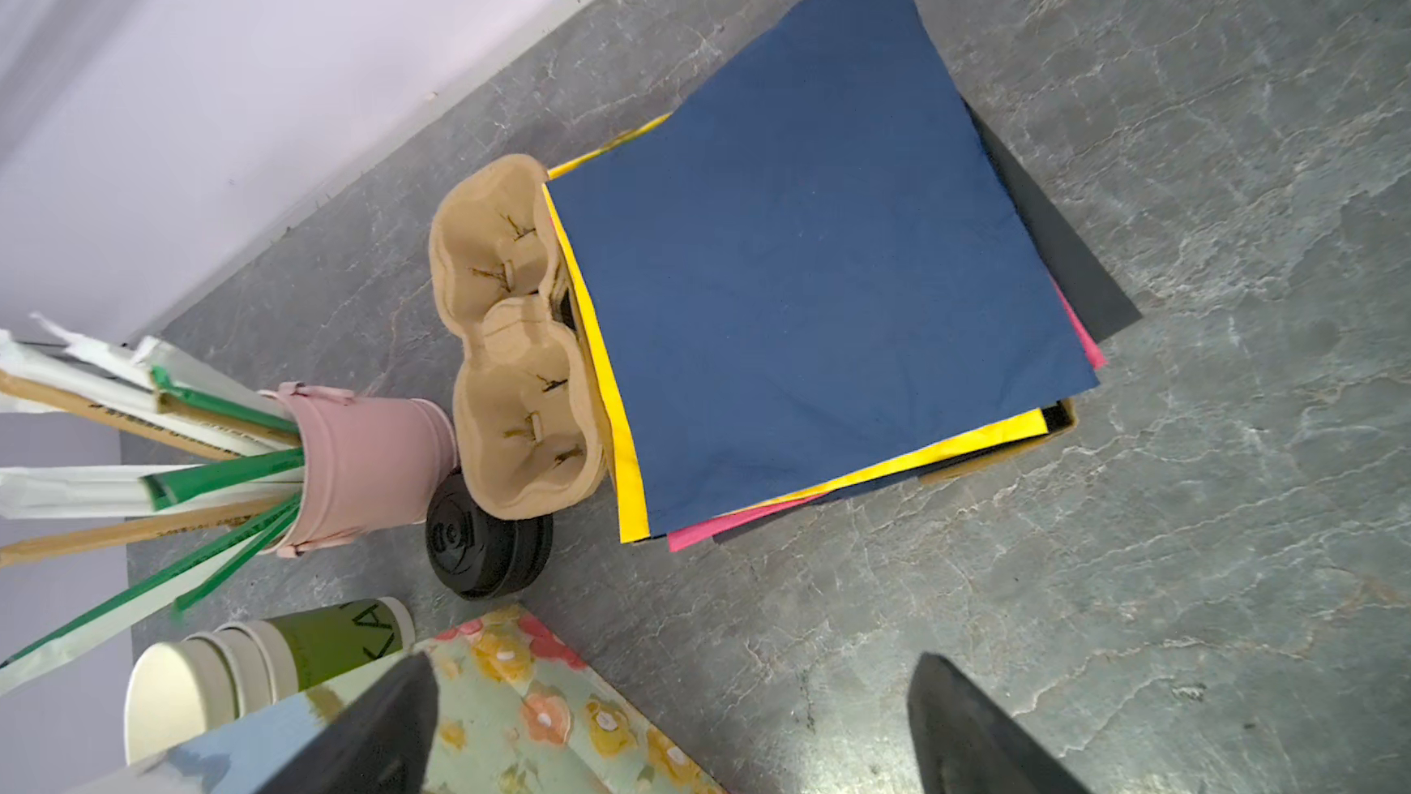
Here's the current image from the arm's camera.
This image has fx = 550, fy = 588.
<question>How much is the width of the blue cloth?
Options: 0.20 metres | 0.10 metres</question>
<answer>0.20 metres</answer>
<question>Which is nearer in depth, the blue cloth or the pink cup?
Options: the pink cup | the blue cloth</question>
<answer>the blue cloth</answer>
